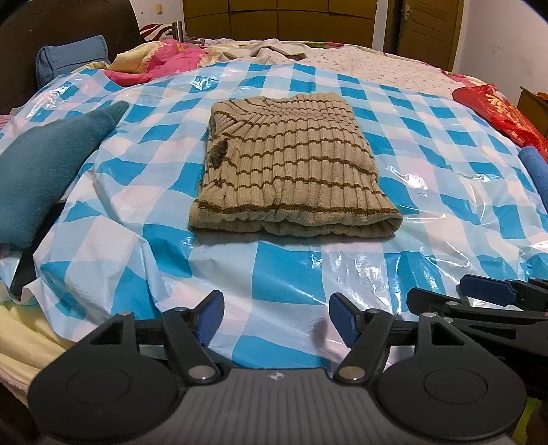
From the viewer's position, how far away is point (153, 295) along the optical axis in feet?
0.479

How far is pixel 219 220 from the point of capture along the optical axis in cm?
20.1

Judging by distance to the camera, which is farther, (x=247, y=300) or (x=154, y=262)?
(x=247, y=300)

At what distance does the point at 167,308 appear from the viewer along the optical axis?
148 millimetres

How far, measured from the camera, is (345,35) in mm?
1625

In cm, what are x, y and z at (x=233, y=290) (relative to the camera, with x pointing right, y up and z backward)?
(-3.3, -4.0, -19.3)

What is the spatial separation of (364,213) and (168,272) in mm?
172

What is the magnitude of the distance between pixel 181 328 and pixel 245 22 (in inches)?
95.39

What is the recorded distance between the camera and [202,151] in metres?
0.308

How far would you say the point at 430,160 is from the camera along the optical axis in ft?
1.057

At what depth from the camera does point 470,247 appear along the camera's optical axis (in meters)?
0.212

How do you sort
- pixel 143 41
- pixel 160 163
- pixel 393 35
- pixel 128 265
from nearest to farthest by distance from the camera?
pixel 128 265 < pixel 160 163 < pixel 143 41 < pixel 393 35

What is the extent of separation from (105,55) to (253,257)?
116.1 cm

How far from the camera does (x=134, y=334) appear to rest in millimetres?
74

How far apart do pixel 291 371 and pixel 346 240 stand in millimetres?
175

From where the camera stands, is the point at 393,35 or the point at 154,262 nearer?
the point at 154,262

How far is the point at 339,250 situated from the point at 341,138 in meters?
0.115

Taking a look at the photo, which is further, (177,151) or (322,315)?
(177,151)

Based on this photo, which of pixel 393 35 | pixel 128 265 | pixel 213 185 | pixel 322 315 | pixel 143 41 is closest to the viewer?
pixel 128 265

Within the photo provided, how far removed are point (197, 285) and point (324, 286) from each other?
10.0cm

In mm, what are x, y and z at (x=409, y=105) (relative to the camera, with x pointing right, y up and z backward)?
(294, 296, -460)

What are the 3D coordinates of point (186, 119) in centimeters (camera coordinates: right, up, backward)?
(-15.1, 19.8, -37.2)

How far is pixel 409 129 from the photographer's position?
38.4cm
